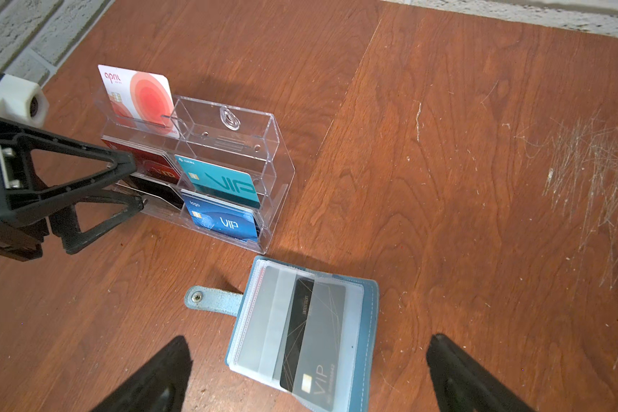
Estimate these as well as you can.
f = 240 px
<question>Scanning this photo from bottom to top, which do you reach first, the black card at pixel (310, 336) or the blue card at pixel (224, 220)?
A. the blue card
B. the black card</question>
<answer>B</answer>
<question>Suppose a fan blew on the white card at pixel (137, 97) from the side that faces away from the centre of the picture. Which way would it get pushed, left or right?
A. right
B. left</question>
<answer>A</answer>
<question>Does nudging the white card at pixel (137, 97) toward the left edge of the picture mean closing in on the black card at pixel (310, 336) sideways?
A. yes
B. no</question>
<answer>B</answer>
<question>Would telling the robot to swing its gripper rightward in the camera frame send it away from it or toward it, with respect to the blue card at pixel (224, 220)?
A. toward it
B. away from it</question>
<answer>B</answer>
